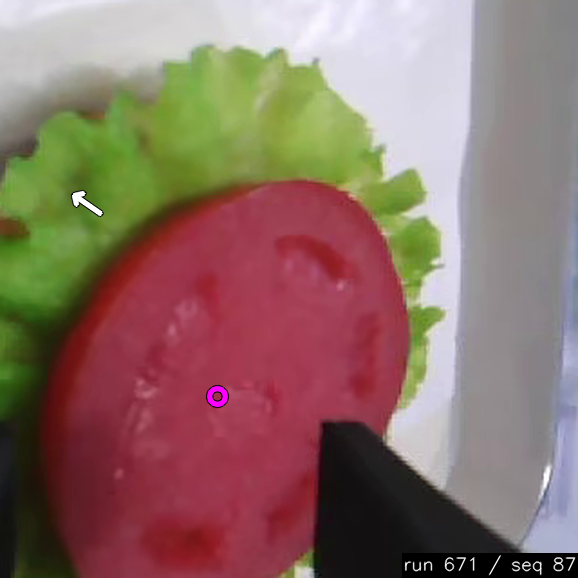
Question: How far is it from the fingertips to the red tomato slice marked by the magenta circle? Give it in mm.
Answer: approximately 32 mm

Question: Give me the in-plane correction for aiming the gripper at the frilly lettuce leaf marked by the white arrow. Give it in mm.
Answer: 14 mm to the left; 33 mm up

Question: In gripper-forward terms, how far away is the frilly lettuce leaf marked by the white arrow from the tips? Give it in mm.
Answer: approximately 26 mm

